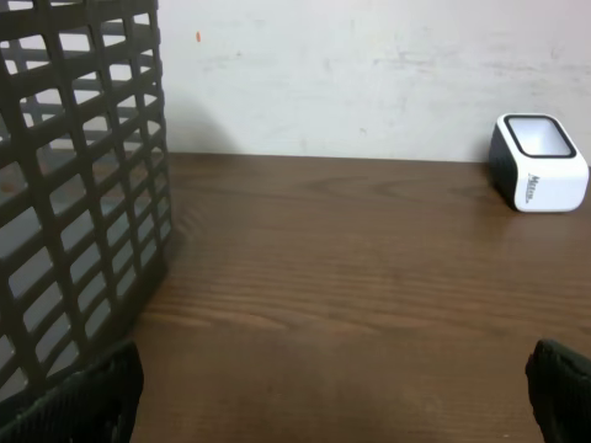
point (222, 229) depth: 0.44 metres
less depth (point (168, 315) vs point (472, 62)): point (168, 315)
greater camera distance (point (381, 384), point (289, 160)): point (289, 160)
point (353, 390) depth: 0.27 metres
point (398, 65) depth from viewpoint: 0.53 metres
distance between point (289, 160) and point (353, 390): 0.39 metres
